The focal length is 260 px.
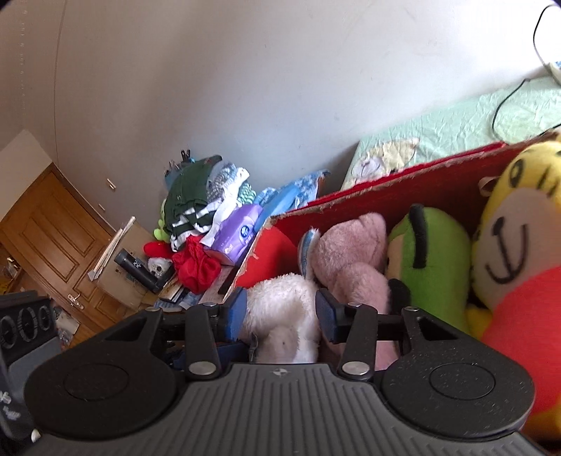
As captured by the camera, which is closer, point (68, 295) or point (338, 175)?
point (338, 175)

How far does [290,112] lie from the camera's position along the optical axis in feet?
2.138

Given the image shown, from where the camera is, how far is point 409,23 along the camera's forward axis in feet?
1.187

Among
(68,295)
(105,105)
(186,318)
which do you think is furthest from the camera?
(68,295)

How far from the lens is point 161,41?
0.585 meters

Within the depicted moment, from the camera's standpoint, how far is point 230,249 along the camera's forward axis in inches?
22.51

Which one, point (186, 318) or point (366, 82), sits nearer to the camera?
point (186, 318)

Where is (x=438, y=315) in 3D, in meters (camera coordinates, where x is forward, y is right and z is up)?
(0.128, 0.092, -0.052)

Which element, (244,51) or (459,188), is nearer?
(459,188)

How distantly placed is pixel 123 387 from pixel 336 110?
26.25 inches

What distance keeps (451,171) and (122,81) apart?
1.086 m

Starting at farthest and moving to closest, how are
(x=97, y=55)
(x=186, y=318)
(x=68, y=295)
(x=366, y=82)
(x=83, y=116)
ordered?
(x=68, y=295), (x=83, y=116), (x=97, y=55), (x=366, y=82), (x=186, y=318)

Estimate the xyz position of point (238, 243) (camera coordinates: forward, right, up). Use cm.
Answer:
(58.5, -9.8, -3.7)

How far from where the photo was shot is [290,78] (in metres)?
0.574

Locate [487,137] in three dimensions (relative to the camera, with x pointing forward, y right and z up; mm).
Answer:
(314, 339, 149)

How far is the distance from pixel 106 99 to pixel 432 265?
126.8 centimetres

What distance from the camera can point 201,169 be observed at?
0.702m

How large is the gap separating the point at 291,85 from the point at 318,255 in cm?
54.1

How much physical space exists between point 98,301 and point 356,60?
2.573 metres

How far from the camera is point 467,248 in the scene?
151 mm

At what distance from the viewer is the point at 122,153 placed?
3.669 ft

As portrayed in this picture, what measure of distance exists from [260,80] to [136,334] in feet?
2.233

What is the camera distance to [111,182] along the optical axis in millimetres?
1414
